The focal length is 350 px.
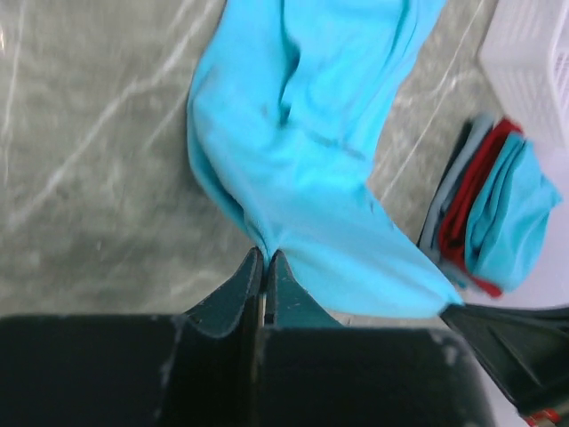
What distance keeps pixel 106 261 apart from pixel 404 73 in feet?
1.139

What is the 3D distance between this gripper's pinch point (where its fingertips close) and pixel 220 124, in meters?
0.133

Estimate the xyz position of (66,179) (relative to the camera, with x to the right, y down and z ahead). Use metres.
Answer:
(-0.128, -0.021, 0.203)

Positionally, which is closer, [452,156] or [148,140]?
[148,140]

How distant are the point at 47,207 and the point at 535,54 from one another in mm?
555

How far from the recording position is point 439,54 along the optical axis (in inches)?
17.52

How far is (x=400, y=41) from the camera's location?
34.9 centimetres

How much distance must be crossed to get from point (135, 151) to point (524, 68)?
50.7 centimetres

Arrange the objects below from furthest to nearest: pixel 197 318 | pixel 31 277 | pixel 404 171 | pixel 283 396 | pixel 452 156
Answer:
pixel 452 156 > pixel 404 171 > pixel 31 277 > pixel 197 318 > pixel 283 396

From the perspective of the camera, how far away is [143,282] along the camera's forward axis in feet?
0.821

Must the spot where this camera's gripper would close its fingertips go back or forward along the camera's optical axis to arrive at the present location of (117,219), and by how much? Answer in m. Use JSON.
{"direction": "forward", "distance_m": 0.078}

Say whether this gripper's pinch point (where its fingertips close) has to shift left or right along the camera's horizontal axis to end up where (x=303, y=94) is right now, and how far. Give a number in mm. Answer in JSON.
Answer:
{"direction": "right", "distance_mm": 23}

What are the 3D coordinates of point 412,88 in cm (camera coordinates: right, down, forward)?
(15.6, -15.4, 42.0)

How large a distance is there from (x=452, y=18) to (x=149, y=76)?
0.412 meters

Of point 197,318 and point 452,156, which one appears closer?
point 197,318

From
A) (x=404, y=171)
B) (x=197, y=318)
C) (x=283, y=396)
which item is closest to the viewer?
(x=283, y=396)

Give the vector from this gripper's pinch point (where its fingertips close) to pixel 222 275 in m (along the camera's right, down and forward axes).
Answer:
(-0.046, 0.033, 0.147)

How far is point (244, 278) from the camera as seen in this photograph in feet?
0.349

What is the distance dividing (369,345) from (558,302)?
2.749 ft

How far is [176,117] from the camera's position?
238mm

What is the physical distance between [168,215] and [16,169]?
9.3 cm

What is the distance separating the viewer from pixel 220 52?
24.5cm

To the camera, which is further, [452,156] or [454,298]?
[452,156]

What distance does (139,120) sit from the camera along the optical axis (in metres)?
0.222

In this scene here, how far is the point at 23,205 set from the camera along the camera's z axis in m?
0.192

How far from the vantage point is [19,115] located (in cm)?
18.1

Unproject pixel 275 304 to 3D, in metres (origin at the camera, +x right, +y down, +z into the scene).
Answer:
(-0.002, 0.022, 0.087)
